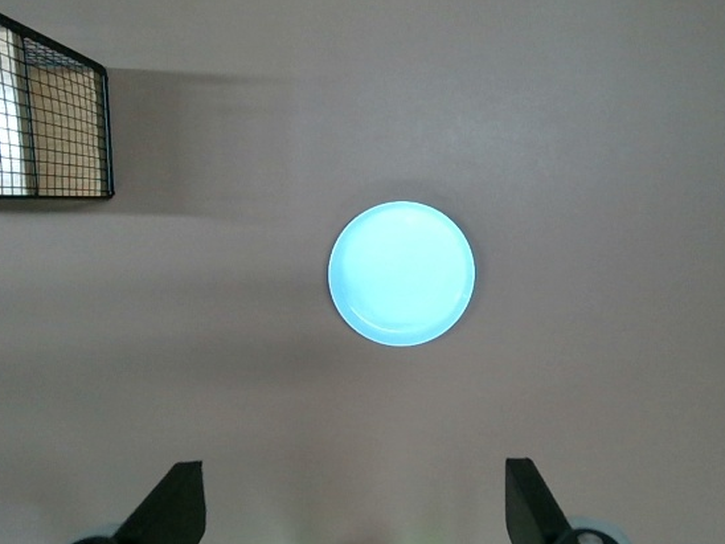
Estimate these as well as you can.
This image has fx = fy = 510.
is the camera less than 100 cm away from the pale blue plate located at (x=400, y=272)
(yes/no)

yes

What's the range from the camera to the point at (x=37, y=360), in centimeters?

around 69.3 cm

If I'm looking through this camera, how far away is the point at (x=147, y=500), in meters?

around 0.127 m

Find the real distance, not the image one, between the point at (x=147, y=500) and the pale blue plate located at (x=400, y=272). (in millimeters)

around 544 mm

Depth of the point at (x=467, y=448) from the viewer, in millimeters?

around 691 mm

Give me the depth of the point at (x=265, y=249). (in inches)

around 26.0 in

